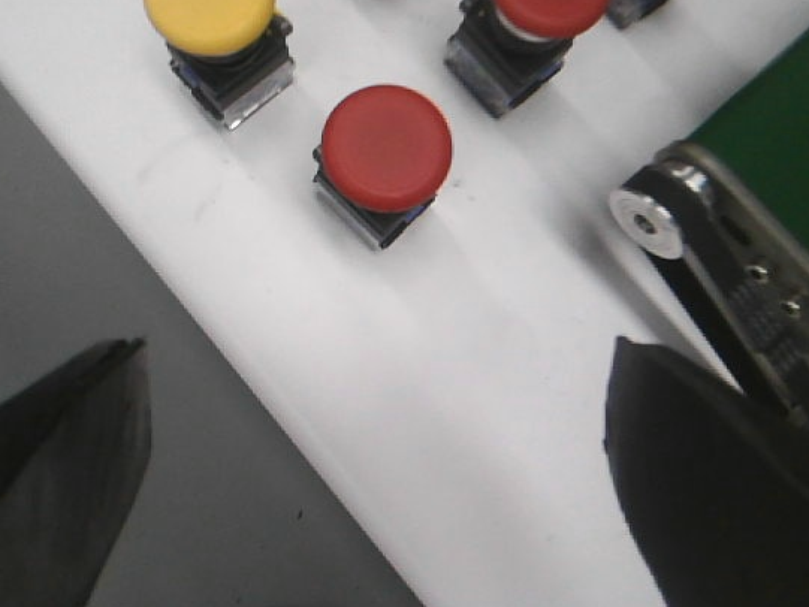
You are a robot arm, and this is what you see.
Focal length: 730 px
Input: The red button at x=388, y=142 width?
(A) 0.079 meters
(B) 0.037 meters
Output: (B)
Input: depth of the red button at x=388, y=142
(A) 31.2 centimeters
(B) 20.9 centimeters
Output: (B)
